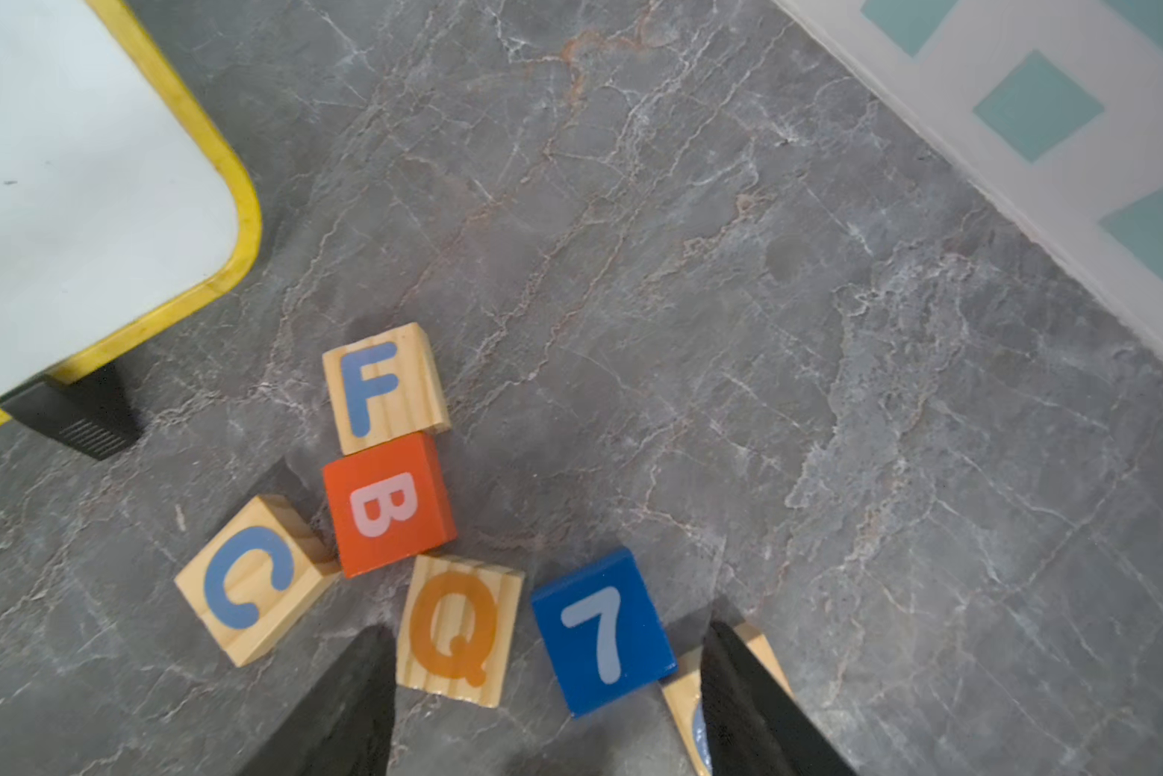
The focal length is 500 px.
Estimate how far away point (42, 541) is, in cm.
15.4
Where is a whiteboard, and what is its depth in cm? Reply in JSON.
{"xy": [40, 208], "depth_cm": 12.2}
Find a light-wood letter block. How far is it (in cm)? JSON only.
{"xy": [458, 618], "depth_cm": 13.1}
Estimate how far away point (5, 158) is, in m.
0.115
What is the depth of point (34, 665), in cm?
14.7
